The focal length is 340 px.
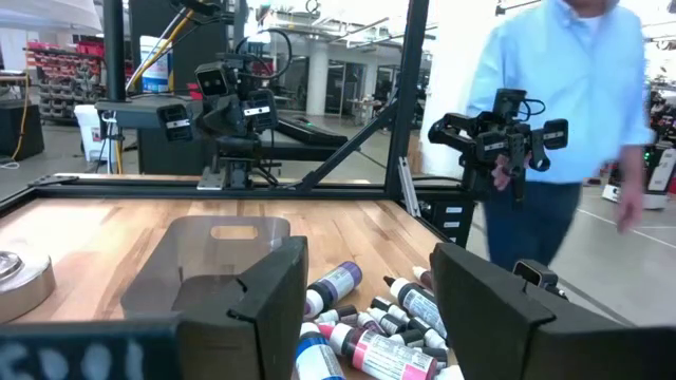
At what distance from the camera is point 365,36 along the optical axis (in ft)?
14.893

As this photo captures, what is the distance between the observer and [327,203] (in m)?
0.781

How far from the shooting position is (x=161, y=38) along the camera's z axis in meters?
1.324

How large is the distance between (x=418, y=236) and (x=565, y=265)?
2522 millimetres

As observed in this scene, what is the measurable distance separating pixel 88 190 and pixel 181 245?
1.377ft

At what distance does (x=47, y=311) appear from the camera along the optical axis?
36.6cm

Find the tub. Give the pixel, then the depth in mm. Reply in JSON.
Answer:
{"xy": [227, 259], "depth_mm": 419}

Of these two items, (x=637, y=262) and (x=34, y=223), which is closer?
(x=34, y=223)

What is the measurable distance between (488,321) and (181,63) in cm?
173.9

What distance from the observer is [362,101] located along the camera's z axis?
4.413 metres

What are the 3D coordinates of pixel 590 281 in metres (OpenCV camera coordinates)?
(1.782, 0.629, 2.412)

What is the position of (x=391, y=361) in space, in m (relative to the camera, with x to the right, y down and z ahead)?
(0.042, 0.141, 0.285)

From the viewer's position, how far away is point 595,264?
2665 millimetres

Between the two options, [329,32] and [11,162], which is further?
[329,32]

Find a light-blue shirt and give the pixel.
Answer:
(560, 96)

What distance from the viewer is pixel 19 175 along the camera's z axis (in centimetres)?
299.4

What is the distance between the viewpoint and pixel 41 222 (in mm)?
549

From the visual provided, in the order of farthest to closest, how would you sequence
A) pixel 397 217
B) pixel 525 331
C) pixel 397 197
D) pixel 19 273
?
pixel 397 197
pixel 397 217
pixel 19 273
pixel 525 331

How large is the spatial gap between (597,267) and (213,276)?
10.201 ft
